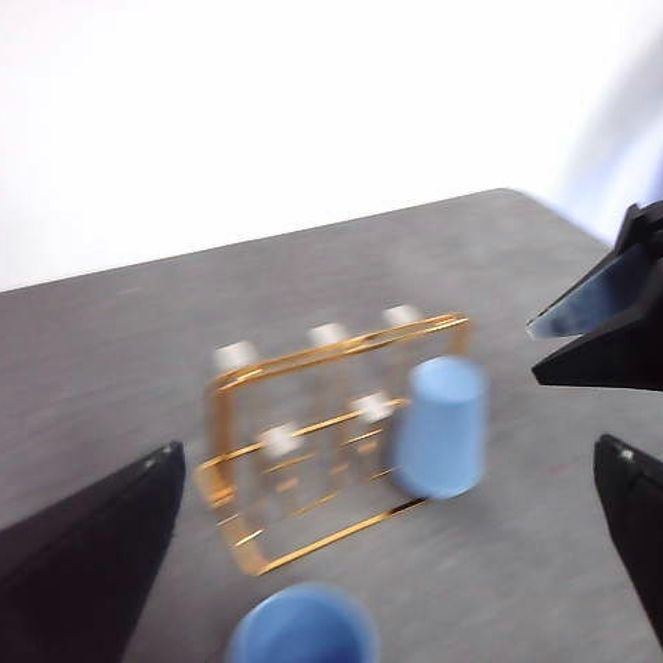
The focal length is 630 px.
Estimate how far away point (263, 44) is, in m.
0.757
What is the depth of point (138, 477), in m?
0.110
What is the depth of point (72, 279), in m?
0.785
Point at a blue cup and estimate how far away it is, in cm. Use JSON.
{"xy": [441, 434], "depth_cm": 53.1}
